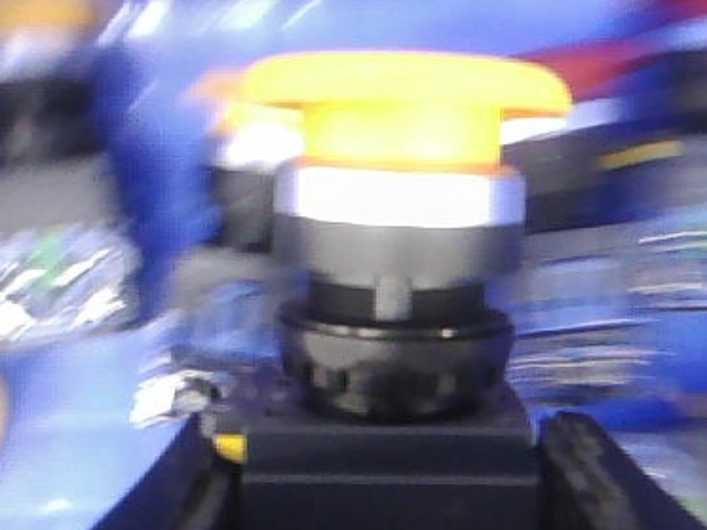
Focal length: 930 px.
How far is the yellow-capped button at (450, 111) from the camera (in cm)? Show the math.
Physical span ≈ 3.0 cm
Opposite edges: (303, 111), (567, 111)
Apparent span = 567 - 303 = 264 px
Depth = focal length × physical span / apparent span = 930 × 3.0 / 264 = 10.6 cm
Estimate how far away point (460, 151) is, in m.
0.103
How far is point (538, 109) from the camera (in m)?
0.103
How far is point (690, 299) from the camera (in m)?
0.213
